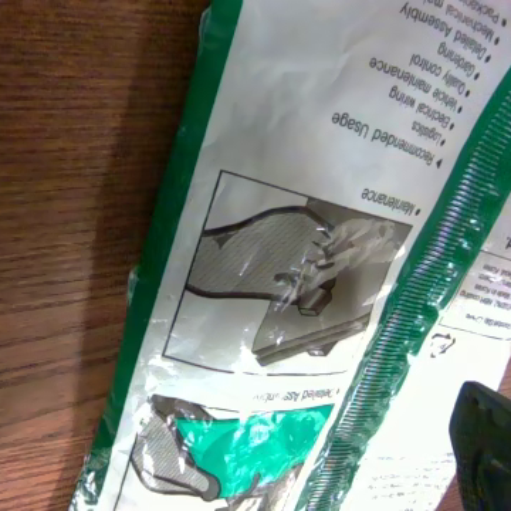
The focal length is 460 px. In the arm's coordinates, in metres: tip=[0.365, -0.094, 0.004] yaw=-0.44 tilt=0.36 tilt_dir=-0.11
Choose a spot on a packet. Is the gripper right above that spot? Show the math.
Packet: at (337, 270)
Spot straight below the gripper: (186, 408)
Offset right in the image ~ 0.035 m
Offset up in the image ~ 0.027 m
Image right, in the arm's axes = (cos(yaw), sin(yaw)) = (cos(-0.44), sin(-0.44)) = (0.905, -0.426)
Image up, in the arm's axes = (-sin(yaw), cos(yaw)) = (0.426, 0.905)
Move = offset right * image right + offset up * image up = 0.035 * (0.905, -0.426) + 0.027 * (0.426, 0.905) = (0.043, 0.010) m
Target = tip + move = (0.365, -0.094) + (0.043, 0.010) = (0.408, -0.084) m
Distance to move = sqrt(0.043**2 + 0.010**2) = 0.044 m
Lined up (within 0.02 m)? 0.044 >= 0.02, so no
